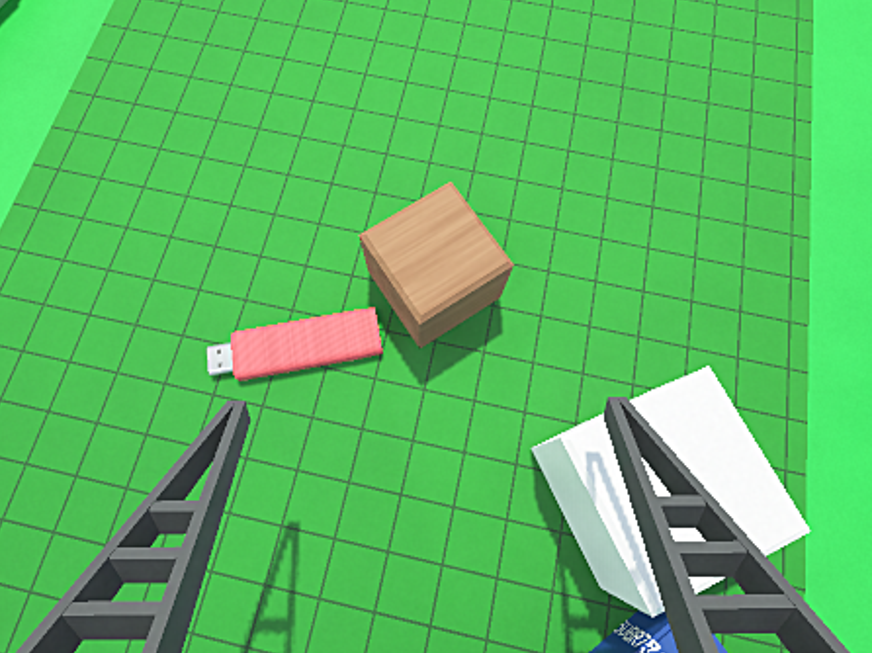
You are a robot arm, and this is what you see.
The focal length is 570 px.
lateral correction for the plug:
Left
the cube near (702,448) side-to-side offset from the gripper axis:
Right 5.6 cm
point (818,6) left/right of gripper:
Right
